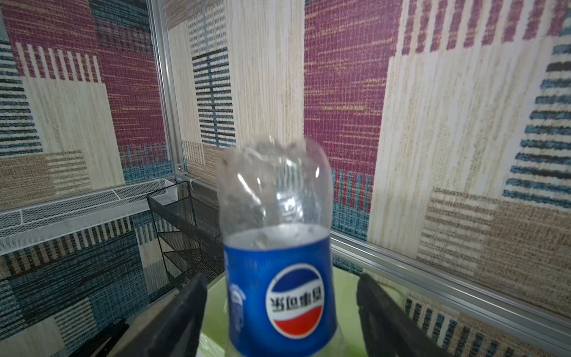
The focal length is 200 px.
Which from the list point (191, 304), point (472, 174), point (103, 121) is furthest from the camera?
point (103, 121)

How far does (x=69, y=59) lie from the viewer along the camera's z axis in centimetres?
47.0

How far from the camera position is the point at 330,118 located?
336 mm

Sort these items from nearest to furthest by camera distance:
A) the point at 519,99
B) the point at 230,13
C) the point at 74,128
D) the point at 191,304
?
1. the point at 191,304
2. the point at 519,99
3. the point at 230,13
4. the point at 74,128

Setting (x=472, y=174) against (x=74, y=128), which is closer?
(x=472, y=174)

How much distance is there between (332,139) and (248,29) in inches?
10.27

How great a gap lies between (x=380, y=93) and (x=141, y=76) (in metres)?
0.646

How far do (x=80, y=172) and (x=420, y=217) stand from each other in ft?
2.514

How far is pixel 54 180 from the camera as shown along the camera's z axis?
1.610ft

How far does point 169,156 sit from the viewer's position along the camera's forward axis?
2.256ft

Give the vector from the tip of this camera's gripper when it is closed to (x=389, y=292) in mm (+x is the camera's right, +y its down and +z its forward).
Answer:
(181, 132, 244)

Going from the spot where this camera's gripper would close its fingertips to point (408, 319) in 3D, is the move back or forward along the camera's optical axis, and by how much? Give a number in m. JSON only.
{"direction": "back", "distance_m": 0.025}

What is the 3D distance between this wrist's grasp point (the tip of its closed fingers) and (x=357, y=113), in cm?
27.9

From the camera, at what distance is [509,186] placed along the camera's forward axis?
227mm

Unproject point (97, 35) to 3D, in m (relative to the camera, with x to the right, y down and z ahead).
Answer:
(-0.458, -0.327, 0.498)

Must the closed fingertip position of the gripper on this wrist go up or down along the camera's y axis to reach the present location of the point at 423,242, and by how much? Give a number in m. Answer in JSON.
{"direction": "down", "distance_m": 0.043}

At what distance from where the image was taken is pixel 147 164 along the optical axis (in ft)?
2.105

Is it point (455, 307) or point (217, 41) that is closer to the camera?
point (455, 307)

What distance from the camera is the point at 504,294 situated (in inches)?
9.90

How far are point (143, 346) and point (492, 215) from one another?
1.142 feet

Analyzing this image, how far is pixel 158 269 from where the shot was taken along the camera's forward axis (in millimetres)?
731

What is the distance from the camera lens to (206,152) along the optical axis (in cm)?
59.7

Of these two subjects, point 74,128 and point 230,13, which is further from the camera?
point 74,128

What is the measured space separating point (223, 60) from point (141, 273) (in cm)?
69.6

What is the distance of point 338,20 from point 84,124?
2.065 feet

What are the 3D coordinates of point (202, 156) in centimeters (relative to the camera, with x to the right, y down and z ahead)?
(-24.7, -5.6, 61.7)

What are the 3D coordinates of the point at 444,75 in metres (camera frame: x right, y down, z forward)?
(0.190, -0.111, 0.235)
